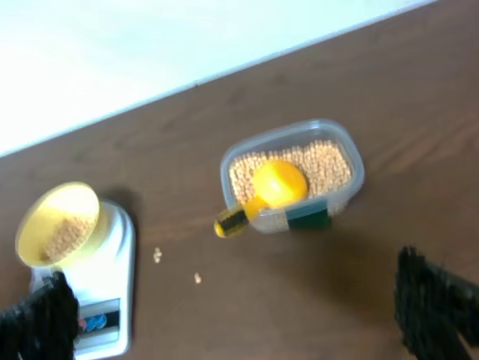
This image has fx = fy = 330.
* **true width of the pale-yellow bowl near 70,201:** 12.3cm
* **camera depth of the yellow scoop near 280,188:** 35.6cm
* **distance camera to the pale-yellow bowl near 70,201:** 46.1cm
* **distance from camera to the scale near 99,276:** 41.5cm
